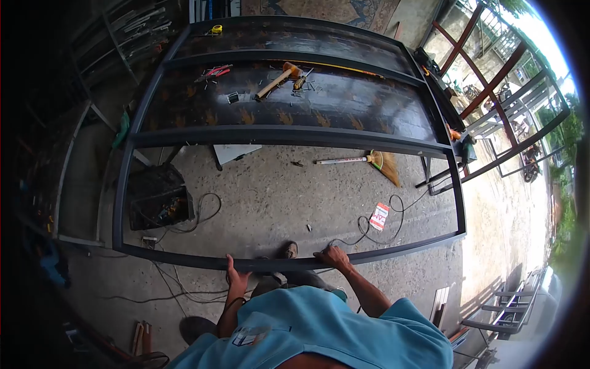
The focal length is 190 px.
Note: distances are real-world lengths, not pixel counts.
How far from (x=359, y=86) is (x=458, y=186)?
0.815 meters

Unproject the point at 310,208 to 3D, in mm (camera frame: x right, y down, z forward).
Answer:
(69, 204, 1451)

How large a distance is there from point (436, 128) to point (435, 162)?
1.128 meters

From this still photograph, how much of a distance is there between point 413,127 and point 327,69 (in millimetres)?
592

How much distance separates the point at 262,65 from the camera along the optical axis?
0.873m

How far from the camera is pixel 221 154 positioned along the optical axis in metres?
1.439

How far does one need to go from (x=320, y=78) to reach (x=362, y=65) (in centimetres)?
36.4

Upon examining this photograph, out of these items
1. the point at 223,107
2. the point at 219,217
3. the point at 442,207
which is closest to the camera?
the point at 223,107

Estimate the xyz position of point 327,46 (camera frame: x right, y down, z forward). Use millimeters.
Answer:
(174, -910, 1020)

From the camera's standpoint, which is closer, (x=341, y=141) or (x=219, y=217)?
(x=341, y=141)

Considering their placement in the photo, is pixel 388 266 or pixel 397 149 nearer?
pixel 397 149

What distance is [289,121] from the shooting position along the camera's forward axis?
2.596 feet

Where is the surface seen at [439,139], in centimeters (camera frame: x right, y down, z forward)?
(84.3, -25.6, 89.9)

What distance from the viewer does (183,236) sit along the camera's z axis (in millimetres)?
1212

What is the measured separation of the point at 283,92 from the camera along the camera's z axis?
832 mm

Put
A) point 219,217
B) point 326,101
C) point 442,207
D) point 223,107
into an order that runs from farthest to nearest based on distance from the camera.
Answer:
1. point 442,207
2. point 219,217
3. point 326,101
4. point 223,107

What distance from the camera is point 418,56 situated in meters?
1.162

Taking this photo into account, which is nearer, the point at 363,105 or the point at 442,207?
the point at 363,105

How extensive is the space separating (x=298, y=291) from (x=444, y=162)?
89.49 inches

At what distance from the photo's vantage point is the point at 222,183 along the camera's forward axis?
1.404 m

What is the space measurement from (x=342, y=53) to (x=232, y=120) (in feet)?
2.813

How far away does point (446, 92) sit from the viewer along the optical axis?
3.257 feet

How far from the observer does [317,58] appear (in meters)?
0.952
